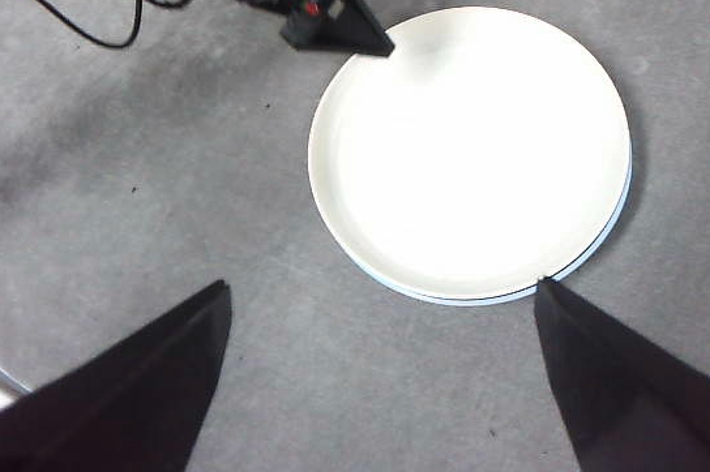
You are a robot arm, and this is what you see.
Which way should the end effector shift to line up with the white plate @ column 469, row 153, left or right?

right

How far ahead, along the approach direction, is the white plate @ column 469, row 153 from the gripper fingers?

274 mm

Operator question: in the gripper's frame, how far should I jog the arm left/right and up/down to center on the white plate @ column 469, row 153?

right by 59 mm, down by 72 mm

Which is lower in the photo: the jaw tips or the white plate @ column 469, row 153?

the jaw tips

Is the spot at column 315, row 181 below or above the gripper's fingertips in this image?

above

